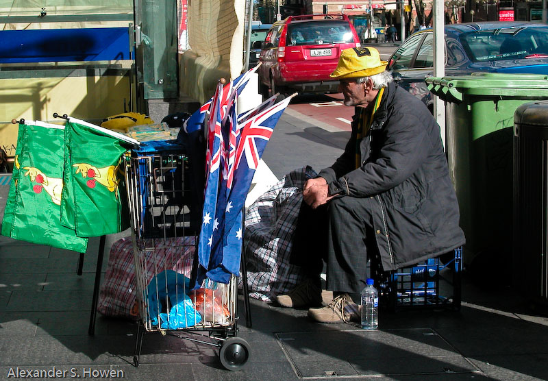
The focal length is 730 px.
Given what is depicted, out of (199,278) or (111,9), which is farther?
(111,9)

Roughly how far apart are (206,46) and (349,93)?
178 inches

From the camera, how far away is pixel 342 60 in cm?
424

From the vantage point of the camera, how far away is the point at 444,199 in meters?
4.23

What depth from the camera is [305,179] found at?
16.3ft

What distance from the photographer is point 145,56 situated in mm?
8742

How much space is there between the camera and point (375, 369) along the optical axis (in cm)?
367

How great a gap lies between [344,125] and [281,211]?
28.3 feet

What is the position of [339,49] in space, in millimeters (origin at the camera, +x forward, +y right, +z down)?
(16469, 1478, -3181)

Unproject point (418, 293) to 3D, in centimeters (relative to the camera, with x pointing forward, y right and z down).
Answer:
(446, 88, 63)

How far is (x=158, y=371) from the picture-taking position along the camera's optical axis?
3.65m

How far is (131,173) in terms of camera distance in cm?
357

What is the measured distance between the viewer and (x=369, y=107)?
4.34 metres

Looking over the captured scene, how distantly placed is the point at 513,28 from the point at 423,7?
53.2m

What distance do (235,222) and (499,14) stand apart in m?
56.4

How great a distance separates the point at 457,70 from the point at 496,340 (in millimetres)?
6236

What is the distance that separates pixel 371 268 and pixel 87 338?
67.1 inches

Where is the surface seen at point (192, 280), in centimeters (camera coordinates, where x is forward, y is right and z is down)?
(353, -40, 44)

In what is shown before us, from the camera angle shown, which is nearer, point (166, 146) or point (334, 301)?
point (166, 146)

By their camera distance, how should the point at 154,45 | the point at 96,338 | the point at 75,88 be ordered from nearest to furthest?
1. the point at 96,338
2. the point at 154,45
3. the point at 75,88

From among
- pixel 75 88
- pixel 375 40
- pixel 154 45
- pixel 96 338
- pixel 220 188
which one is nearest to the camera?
pixel 220 188

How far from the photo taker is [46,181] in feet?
12.1

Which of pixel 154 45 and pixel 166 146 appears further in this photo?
pixel 154 45
